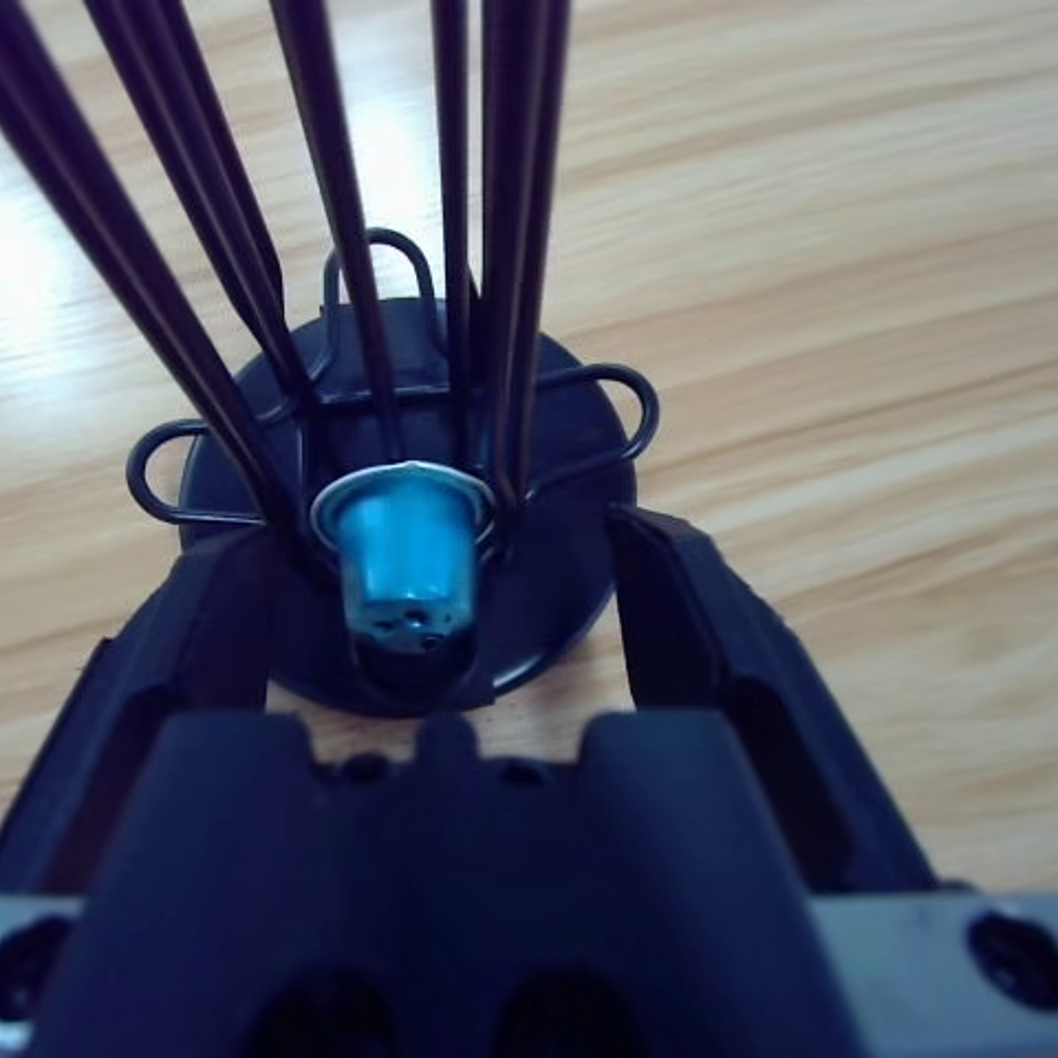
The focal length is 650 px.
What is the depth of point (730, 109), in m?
0.207
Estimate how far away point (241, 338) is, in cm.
18.6
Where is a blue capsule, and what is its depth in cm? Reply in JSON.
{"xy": [408, 563], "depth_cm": 11.7}
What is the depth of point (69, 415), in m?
0.180
